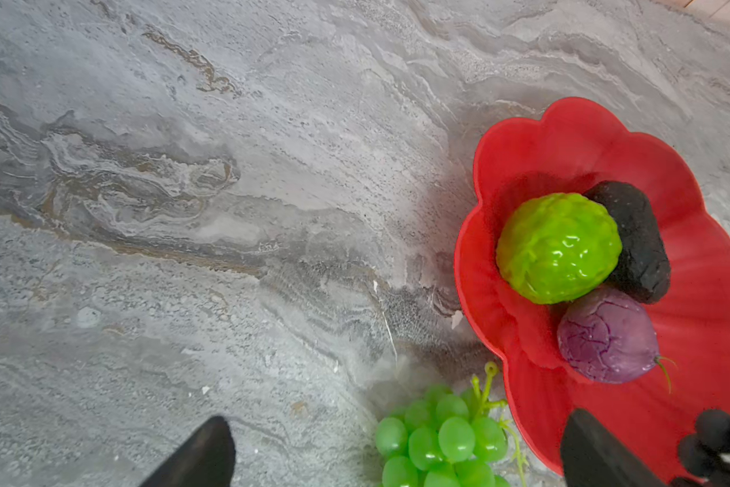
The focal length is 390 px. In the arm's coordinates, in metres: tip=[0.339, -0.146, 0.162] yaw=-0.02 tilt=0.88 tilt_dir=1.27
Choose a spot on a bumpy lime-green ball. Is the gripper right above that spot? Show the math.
Bumpy lime-green ball: pixel (559, 246)
Going straight down, the gripper lands at: (312, 401)
Offset right in the picture ≈ 0.135 m
Offset up in the picture ≈ 0.080 m
Picture right, in the arm's axes = (cos(yaw), sin(yaw)) = (cos(-0.02), sin(-0.02)) = (1.000, -0.020)
Picture up, in the arm's axes = (-sin(yaw), cos(yaw)) = (0.020, 1.000)
Move = offset right · picture right + offset up · picture up = 0.135 · (1.000, -0.020) + 0.080 · (0.020, 1.000) = (0.137, 0.077) m
New position = tip + move = (0.339, -0.146) + (0.137, 0.077) = (0.476, -0.069) m
Length of the move = √(0.137² + 0.077²) = 0.157 m
Lined up (within 0.02 m)? 0.157 ≥ 0.02, so no
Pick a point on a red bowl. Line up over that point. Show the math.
Red bowl: pixel (571, 150)
Going straight down, the gripper lands at: (312, 401)
Offset right in the picture ≈ 0.190 m
Offset up in the picture ≈ 0.169 m
Picture right, in the arm's axes = (cos(yaw), sin(yaw)) = (cos(-0.02), sin(-0.02)) = (1.000, -0.020)
Picture up, in the arm's axes = (-sin(yaw), cos(yaw)) = (0.020, 1.000)
Move = offset right · picture right + offset up · picture up = 0.190 · (1.000, -0.020) + 0.169 · (0.020, 1.000) = (0.193, 0.165) m
New position = tip + move = (0.339, -0.146) + (0.193, 0.165) = (0.532, 0.019) m
Length of the move = √(0.193² + 0.165²) = 0.254 m
Lined up before the move (within 0.02 m)? 0.254 ≥ 0.02, so no
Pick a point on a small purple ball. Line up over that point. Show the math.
Small purple ball: pixel (605, 330)
Going straight down, the gripper lands at: (312, 401)
Offset right in the picture ≈ 0.175 m
Offset up in the picture ≈ 0.036 m
Picture right, in the arm's axes = (cos(yaw), sin(yaw)) = (cos(-0.02), sin(-0.02)) = (1.000, -0.020)
Picture up, in the arm's axes = (-sin(yaw), cos(yaw)) = (0.020, 1.000)
Move = offset right · picture right + offset up · picture up = 0.175 · (1.000, -0.020) + 0.036 · (0.020, 1.000) = (0.176, 0.033) m
New position = tip + move = (0.339, -0.146) + (0.176, 0.033) = (0.515, -0.113) m
Length of the move = √(0.176² + 0.033²) = 0.179 m
Lined up before the move (within 0.02 m)? 0.179 ≥ 0.02, so no
